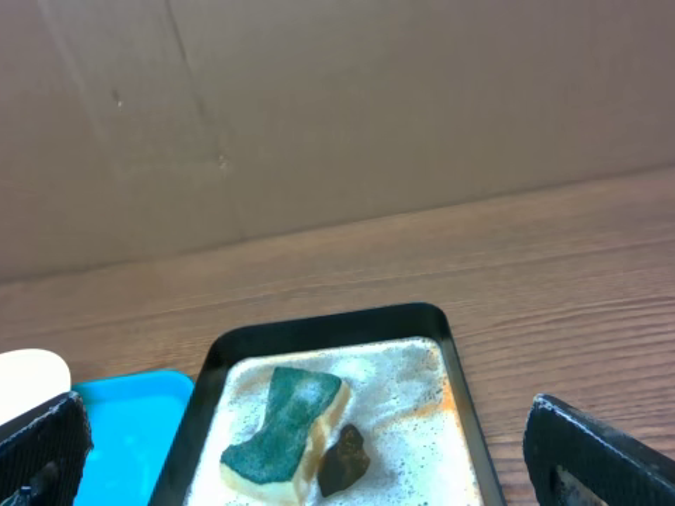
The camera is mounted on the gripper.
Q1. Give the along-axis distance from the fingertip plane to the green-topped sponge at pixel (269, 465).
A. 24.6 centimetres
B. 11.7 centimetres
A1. B

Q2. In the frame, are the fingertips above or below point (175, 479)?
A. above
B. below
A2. A

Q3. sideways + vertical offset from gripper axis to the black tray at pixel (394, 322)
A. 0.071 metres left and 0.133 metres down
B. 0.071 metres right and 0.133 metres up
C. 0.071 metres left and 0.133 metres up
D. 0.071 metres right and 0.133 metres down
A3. D

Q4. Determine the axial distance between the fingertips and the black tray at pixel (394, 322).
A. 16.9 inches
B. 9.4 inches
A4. B

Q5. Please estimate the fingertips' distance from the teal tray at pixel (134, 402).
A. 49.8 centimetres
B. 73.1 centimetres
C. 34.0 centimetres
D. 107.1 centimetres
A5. C

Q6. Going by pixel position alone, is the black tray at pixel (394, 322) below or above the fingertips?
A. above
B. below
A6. A

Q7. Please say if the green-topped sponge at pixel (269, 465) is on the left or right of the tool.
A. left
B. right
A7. A

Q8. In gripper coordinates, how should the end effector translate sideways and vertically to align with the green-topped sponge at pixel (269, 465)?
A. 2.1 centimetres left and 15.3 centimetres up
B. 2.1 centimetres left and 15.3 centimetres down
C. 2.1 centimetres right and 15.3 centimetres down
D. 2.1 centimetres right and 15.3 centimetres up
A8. B

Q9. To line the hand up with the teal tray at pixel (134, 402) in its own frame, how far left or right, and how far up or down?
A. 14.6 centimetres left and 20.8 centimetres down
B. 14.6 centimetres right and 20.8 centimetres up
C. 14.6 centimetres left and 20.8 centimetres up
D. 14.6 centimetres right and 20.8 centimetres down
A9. A

